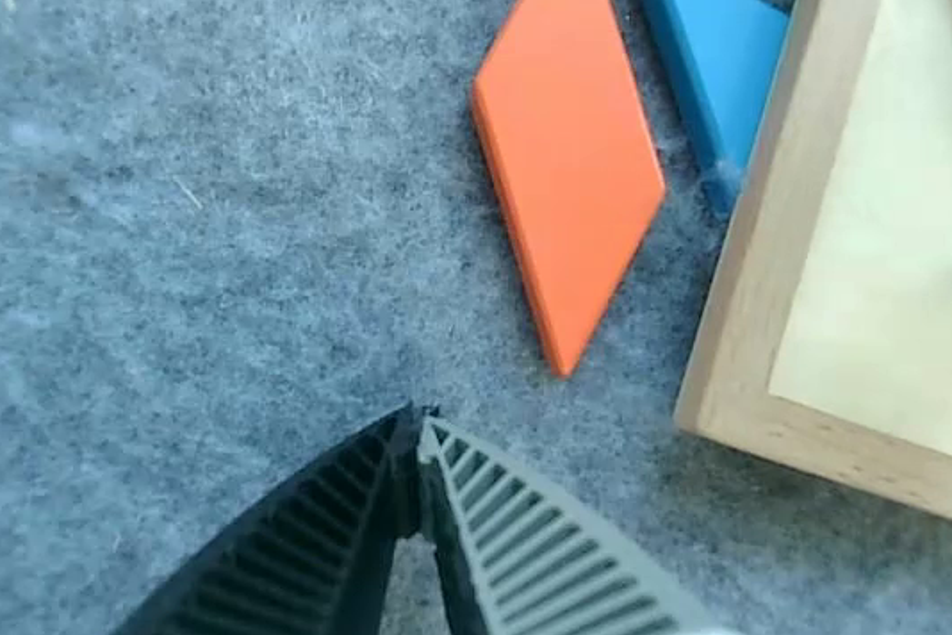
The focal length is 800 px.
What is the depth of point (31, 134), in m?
0.126
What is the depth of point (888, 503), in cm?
14.0
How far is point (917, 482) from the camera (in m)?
0.126
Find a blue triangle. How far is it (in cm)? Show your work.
Pixel: (714, 52)
Opposite edges: (667, 81), (781, 41)
Size in the image = √((781 − 667)² + (81 − 41)²) = 121 px
Physical size ≈ 2.0 cm
Distance = focal length × physical size ÷ size in the image = 800 × 2.0 ÷ 121 = 13.2 cm
